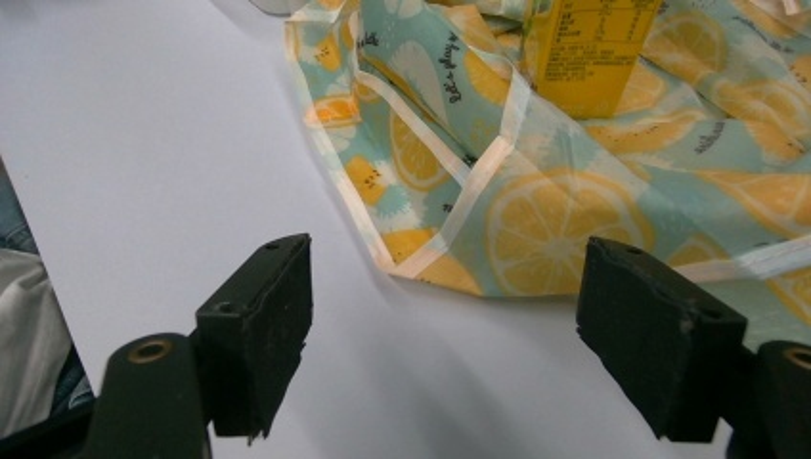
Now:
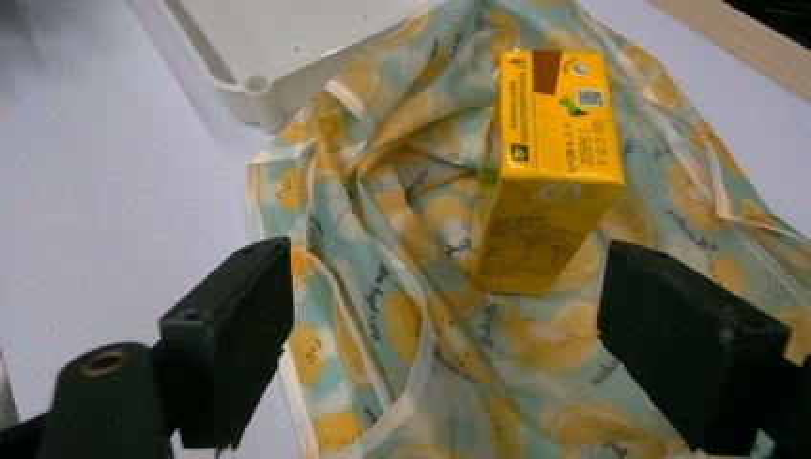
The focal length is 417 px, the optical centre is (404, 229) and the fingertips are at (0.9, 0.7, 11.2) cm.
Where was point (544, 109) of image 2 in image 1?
out of view
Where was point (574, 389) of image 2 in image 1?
[677, 160]
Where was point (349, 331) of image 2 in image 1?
[415, 138]
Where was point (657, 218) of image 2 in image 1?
[722, 24]
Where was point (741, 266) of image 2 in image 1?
out of view
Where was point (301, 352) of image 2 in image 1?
[359, 179]
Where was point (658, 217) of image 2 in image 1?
[724, 22]
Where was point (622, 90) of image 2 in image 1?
out of view
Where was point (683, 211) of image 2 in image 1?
[749, 16]
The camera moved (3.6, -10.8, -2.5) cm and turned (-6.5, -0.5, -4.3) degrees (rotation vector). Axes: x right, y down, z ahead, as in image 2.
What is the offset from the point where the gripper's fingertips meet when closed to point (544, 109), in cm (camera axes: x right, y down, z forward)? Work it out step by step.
Same point in image 1: out of view, so can't triangulate
Depth by eye ≈ 14.9 cm
Right of the camera = (x - centre x) · depth / focal length = (544 - 404) · 14.9 / 417 = 5.0 cm
Down from the camera = (y - centre y) · depth / focal length = (109 - 229) · 14.9 / 417 = -4.3 cm
From the fingertips = (right, down, depth) - fingertips = (5.0, -4.3, 14.9) - (0.9, 0.7, 11.2) = (4.1, -5.0, 3.7) cm
Is that point where the fingertips would close? no
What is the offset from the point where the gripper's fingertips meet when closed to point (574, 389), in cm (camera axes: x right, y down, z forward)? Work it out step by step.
Same point in image 1: (677, 160)
Lens distortion: small
Corrected for the turn = (677, 160) rotated by (6.5, 0.5, 4.3) degrees = (695, 131)
Disparity in y = 131 - 389 = -258 px
Pixels from centre = 131 - 229 = -98 px
Depth = (focal length · move down - pixels from centre · move ahead) / disparity = (417 · (-10.8) - (-98) · (-2.5)) / (-258) = (-4503.6 - 245) / (-258) = -4748.6 / (-258) = 18.4 cm
Right of the camera = (x - centre x) · depth / focal length = (574 - 404) · 18.4 / 417 = 7.5 cm
Down from the camera = (y - centre y) · depth / focal length = (389 - 229) · 18.4 / 417 = 7.1 cm
From the fingertips = (right, down, depth) - fingertips = (7.5, 7.1, 18.4) - (0.9, 0.7, 11.2) = (6.6, 6.4, 7.2) cm
Is that point where the fingertips would close? no
